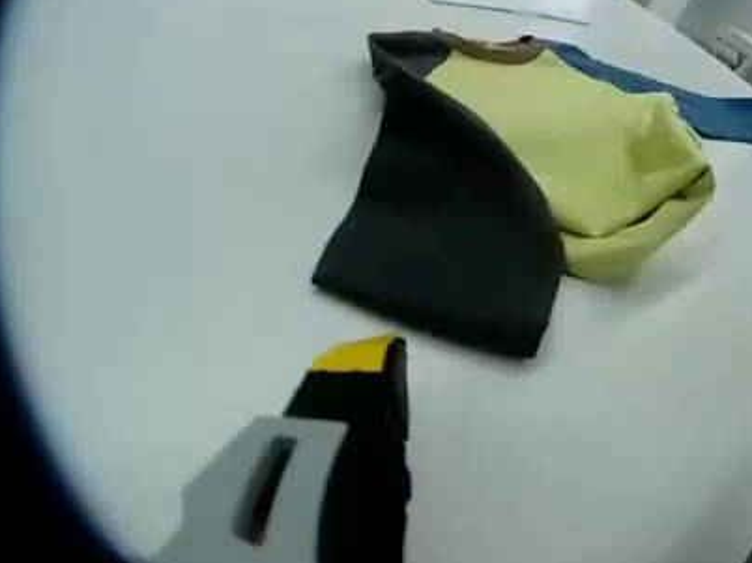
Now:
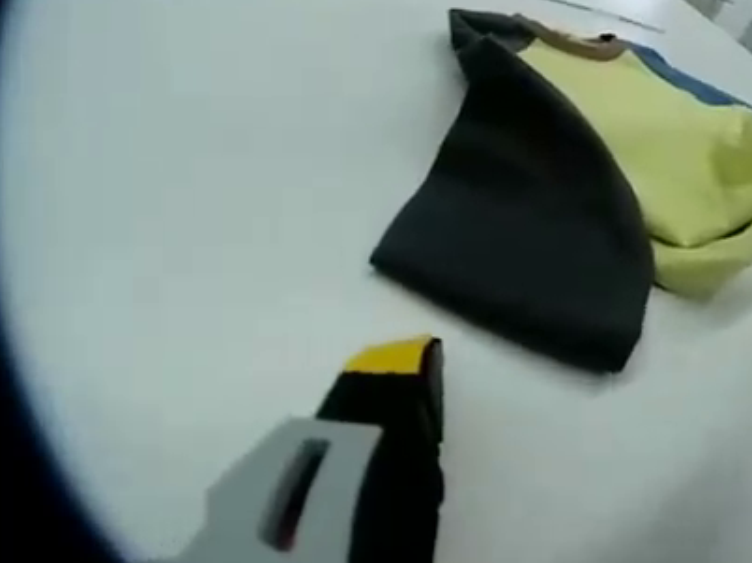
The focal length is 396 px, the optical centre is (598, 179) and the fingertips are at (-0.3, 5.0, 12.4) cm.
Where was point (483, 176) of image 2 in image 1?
[402, 195]
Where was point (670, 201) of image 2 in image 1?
[581, 194]
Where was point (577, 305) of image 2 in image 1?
[492, 302]
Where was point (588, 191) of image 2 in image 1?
[498, 197]
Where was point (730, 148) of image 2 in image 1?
[640, 137]
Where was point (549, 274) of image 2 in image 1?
[466, 276]
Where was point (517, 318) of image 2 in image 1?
[445, 320]
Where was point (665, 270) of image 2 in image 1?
[575, 260]
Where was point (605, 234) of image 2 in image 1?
[516, 234]
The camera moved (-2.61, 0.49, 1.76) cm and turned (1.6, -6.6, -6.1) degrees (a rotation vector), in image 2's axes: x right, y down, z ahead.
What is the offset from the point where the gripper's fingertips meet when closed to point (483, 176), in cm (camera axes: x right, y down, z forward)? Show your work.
Same point in image 1: (402, 195)
Lens distortion: too large to triangulate
Depth ≈ 18.4 cm
Right of the camera ≈ -5.5 cm
Down from the camera ≈ -0.1 cm
Offset = (right, down, depth) − fingertips = (-5.5, -0.1, 18.4) − (-0.3, 5.0, 12.4) = (-5.2, -5.1, 6.0) cm
Between the fingers? no
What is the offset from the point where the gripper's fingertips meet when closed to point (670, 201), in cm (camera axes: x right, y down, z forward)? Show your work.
Same point in image 1: (581, 194)
Lens distortion: small
With the camera's turn undone = (581, 194) rotated by (-1.6, 6.6, 6.1) degrees = (625, 206)
Disparity in x = 625 − 670 = -45 px
Pixels from centre = 625 − 598 = 27 px
Depth = (focal length × move right − pixels from centre × move ahead) ÷ disparity = (396 × (-2.61) − 27 × 1.76) ÷ (-45) = (-1033.56 − 47.52) ÷ (-45) = -1081.08 ÷ (-45) = 24.0 cm
Right of the camera = (x − centre x) × depth ÷ focal length = (670 − 598) × 24.0 ÷ 396 = 4.4 cm
Down from the camera = (y − centre y) × depth ÷ focal length = (201 − 179) × 24.0 ÷ 396 = 1.3 cm
Offset = (right, down, depth) − fingertips = (4.4, 1.3, 24.0) − (-0.3, 5.0, 12.4) = (4.7, -3.7, 11.6) cm
Between the fingers? no
